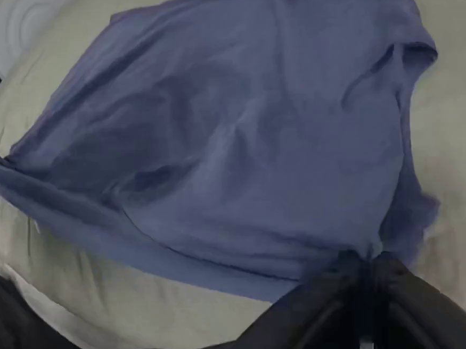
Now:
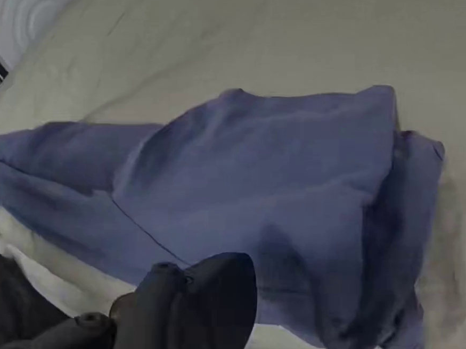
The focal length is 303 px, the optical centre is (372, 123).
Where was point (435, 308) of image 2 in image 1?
out of view
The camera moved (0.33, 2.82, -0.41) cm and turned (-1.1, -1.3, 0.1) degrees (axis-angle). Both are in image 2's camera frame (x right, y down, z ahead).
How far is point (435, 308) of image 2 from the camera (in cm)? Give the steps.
In image 1: out of view, so can't triangulate
Depth ≈ 15.3 cm
